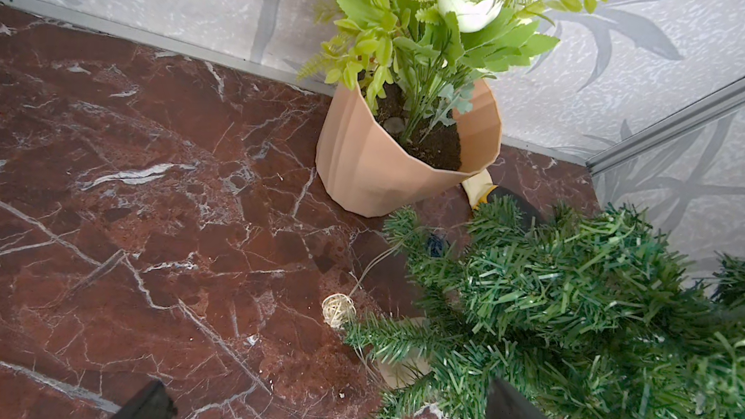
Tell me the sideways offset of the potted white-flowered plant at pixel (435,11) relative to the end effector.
About 3.3 in right, I think.

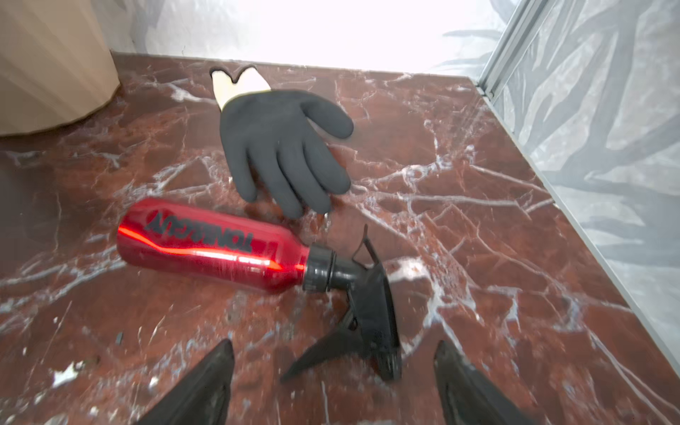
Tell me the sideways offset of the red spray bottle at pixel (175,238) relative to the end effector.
About 3.9 in left, I think.

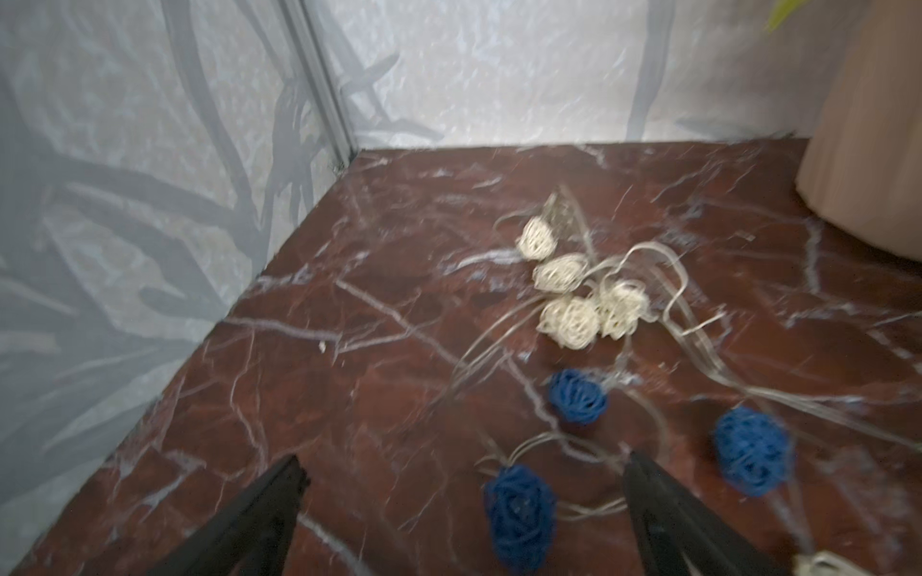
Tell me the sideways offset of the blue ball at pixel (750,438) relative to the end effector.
About 4.8 in right, I think.

